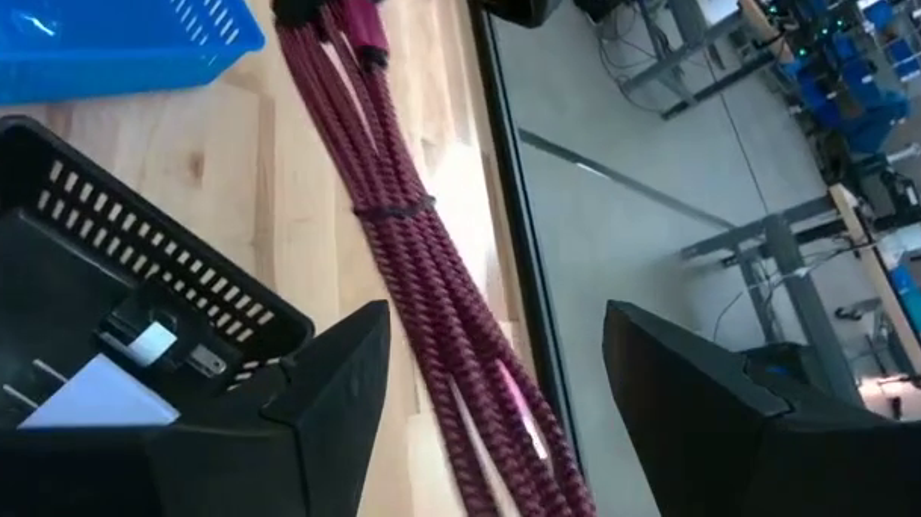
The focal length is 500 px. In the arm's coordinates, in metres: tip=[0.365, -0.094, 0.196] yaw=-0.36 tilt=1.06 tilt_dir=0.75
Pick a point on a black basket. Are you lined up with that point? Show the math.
Black basket: at (77, 239)
Going straight down, the gripper lands at: (493, 330)
Gap right in the image: about -0.093 m
Gap up in the image: about 0.079 m
Image right, in the arm's axes = (cos(yaw), sin(yaw)) = (cos(-0.36), sin(-0.36)) = (0.936, -0.352)
Image up, in the arm's axes = (-sin(yaw), cos(yaw)) = (0.352, 0.936)
Move = gap right * image right + gap up * image up = -0.093 * (0.936, -0.352) + 0.079 * (0.352, 0.936) = (-0.059, 0.107) m
New position = tip + move = (0.365, -0.094) + (-0.059, 0.107) = (0.306, 0.013) m
Length of the move = sqrt((-0.059)^2 + 0.107^2) = 0.122 m
Lined up (within 0.02 m)? 0.122 >= 0.02, so no
